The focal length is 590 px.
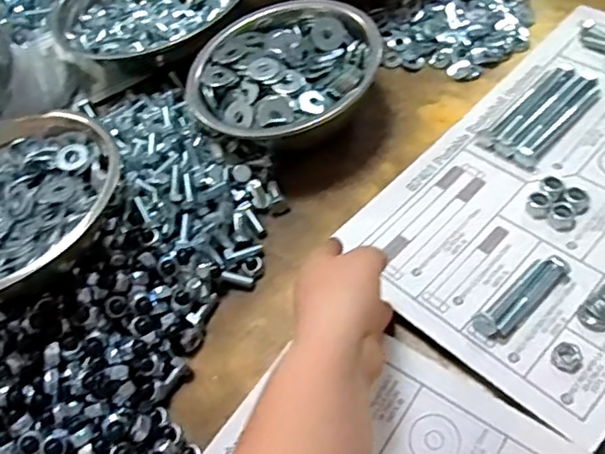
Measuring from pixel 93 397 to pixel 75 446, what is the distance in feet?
0.114

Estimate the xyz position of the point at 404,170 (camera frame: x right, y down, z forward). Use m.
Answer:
(0.087, -0.049, 0.505)

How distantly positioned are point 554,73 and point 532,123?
68 mm

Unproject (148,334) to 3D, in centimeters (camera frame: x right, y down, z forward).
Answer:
(-11.2, 7.8, 43.7)

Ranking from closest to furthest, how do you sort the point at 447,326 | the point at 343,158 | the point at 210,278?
the point at 447,326 → the point at 210,278 → the point at 343,158

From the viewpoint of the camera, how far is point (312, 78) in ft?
1.723

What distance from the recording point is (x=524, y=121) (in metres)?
0.508

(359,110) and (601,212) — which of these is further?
(359,110)

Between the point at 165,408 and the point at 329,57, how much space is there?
0.322 m

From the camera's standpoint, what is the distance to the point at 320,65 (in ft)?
1.739

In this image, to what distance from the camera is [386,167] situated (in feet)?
1.707

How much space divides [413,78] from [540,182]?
0.571 ft

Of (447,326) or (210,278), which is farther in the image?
(210,278)

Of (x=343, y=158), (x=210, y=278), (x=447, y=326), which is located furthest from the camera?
(x=343, y=158)

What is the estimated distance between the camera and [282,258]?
486mm

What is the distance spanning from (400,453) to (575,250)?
195 mm

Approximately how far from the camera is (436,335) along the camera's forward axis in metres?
0.410

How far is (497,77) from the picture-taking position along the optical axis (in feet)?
1.842

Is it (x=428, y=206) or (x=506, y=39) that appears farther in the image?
(x=506, y=39)

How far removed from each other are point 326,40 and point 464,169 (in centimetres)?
17.0

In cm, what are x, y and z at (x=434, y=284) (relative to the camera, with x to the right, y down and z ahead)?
(9.6, 4.2, 43.7)

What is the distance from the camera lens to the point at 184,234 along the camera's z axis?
48.8 centimetres

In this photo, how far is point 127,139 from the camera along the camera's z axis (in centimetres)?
56.2
